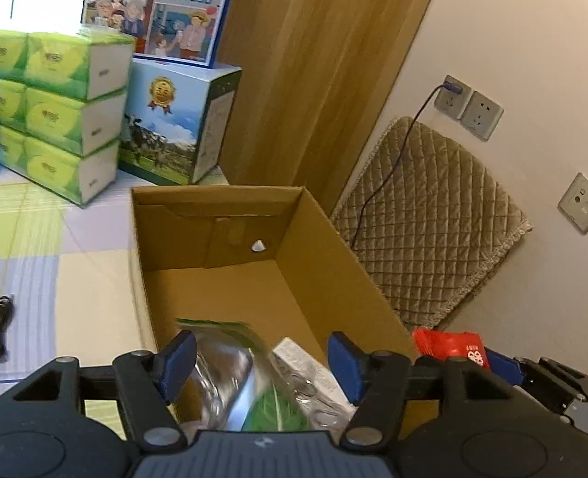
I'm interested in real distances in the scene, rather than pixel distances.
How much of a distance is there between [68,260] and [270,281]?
278 millimetres

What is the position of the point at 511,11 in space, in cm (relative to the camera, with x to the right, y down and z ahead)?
(49.8, -50.7, 52.9)

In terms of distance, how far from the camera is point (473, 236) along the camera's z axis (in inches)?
25.49

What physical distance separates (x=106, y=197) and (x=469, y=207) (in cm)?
68.6

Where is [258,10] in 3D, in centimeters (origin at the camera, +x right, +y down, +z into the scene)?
(-5.7, -43.1, 54.6)

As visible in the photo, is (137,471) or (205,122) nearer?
(137,471)

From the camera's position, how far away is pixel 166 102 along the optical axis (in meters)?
0.460

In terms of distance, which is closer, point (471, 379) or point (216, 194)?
point (471, 379)

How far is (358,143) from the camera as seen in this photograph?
94.0cm

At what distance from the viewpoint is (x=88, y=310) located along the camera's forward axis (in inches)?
13.44

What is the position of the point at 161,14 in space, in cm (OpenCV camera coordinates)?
(-18.6, -33.5, 40.4)

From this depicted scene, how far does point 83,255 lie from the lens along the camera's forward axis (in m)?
0.393

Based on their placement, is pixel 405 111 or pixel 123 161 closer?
pixel 123 161

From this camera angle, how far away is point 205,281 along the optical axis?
0.437 meters

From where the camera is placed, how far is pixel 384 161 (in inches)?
32.17

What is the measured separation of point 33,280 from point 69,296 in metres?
0.058

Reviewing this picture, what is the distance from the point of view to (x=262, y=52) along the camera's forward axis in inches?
24.28

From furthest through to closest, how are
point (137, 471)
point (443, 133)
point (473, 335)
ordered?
point (443, 133), point (473, 335), point (137, 471)

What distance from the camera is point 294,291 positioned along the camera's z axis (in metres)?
0.469

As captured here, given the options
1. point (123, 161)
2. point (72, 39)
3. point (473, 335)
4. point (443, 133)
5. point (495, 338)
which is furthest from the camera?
point (443, 133)

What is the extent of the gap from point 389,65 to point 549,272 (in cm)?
61.9

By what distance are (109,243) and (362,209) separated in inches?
24.62

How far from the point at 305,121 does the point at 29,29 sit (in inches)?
24.50
